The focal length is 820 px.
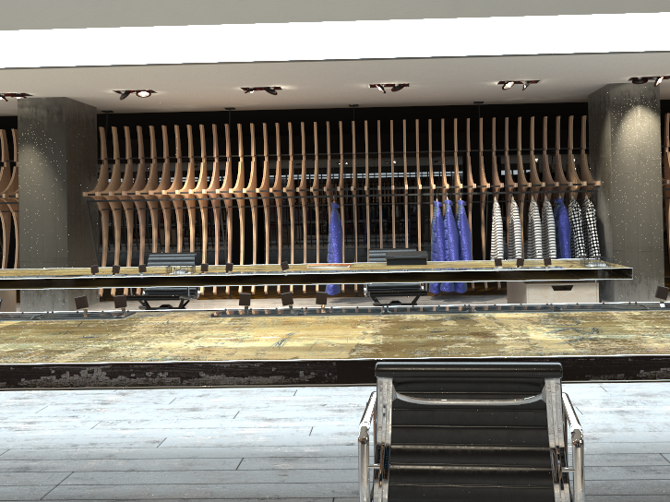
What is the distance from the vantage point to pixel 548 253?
10.8 m

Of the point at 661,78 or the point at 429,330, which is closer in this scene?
the point at 429,330

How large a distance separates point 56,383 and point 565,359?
5.63 ft

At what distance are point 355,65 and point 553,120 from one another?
8.24m

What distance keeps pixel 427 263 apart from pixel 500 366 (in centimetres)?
528

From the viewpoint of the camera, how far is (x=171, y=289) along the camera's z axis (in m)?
8.08

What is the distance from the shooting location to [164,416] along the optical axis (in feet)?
16.9

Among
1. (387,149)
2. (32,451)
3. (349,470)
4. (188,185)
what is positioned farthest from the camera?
(387,149)

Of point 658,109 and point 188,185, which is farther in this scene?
point 188,185

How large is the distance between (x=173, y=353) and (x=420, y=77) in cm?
701

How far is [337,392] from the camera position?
18.6 ft

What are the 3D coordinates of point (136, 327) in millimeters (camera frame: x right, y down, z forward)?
(-894, 340, 3755)

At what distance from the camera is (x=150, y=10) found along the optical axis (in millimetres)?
5566

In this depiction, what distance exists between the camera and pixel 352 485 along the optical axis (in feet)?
12.4

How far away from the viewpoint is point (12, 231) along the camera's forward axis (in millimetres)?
18747

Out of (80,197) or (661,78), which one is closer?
(661,78)

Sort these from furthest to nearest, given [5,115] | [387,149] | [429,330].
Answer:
[387,149]
[5,115]
[429,330]

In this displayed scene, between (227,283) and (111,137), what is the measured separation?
1226 centimetres

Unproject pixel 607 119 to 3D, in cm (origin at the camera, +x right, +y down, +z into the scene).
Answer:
(348, -168, 1025)

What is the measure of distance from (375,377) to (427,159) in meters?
15.9

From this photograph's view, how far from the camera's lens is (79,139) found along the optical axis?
11.1 m

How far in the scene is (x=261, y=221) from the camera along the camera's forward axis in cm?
1874

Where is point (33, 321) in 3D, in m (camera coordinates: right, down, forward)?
(-1.45, 0.34, 4.04)
